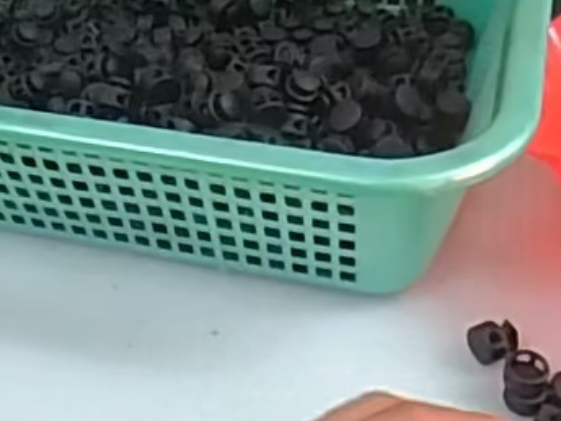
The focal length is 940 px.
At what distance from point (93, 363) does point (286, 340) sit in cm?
8.5

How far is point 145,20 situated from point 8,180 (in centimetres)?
19.4

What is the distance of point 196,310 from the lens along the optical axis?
1.414 feet

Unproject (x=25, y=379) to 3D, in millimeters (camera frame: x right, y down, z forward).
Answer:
(-111, 73, 402)

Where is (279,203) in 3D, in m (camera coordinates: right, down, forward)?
(-0.001, -0.003, 0.386)

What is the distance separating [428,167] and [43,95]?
0.784ft

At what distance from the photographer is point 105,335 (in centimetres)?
42.0

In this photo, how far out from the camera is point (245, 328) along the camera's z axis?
16.67 inches

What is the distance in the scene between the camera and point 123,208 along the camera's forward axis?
420 mm

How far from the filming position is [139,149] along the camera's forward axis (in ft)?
1.259

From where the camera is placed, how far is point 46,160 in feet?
1.324

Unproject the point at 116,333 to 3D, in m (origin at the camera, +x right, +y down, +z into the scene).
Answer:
(-0.075, 0.055, 0.421)

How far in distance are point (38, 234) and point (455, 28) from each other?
27.9 centimetres

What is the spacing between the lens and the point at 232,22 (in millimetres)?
575

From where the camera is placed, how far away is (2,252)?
456 mm

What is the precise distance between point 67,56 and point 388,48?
17.9 centimetres

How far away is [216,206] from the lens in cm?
40.0
